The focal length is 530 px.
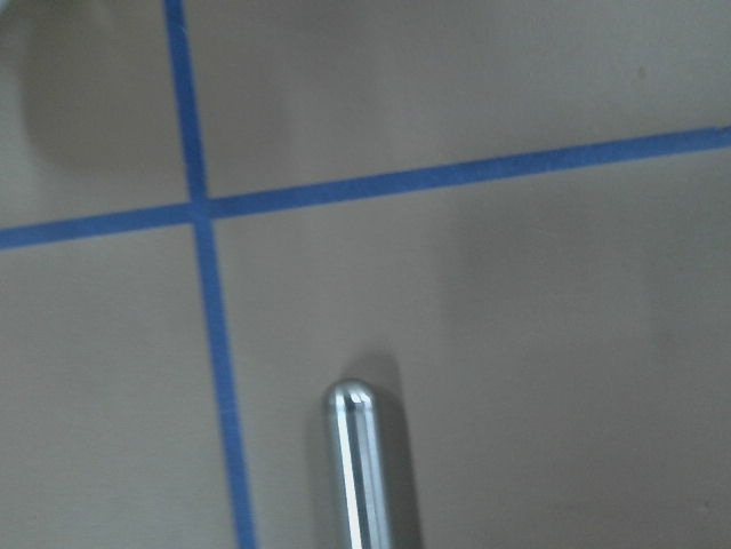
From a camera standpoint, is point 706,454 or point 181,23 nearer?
point 706,454

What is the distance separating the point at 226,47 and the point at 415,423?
171 mm

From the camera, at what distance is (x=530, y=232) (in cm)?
20.5

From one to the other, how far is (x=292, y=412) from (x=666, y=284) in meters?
0.15

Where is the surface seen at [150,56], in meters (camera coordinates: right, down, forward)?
(-0.090, -0.093, 0.222)

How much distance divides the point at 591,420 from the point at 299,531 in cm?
12.2

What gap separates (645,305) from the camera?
0.20m

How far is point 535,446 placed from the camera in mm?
205

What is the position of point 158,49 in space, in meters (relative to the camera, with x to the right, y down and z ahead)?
(-0.087, -0.095, 0.222)

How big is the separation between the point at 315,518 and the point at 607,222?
163 mm

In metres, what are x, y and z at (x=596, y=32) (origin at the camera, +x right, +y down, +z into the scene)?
(0.089, -0.095, 0.205)

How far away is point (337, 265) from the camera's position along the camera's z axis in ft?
0.69

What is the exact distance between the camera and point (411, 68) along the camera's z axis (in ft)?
0.69

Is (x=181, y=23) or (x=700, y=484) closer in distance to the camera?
(x=700, y=484)

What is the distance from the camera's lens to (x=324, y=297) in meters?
0.21

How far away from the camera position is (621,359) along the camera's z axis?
0.20 metres

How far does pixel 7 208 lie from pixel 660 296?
0.27 metres

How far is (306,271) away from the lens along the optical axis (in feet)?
0.70

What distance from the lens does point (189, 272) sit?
22.0 centimetres

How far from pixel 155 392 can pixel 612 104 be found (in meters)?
0.22
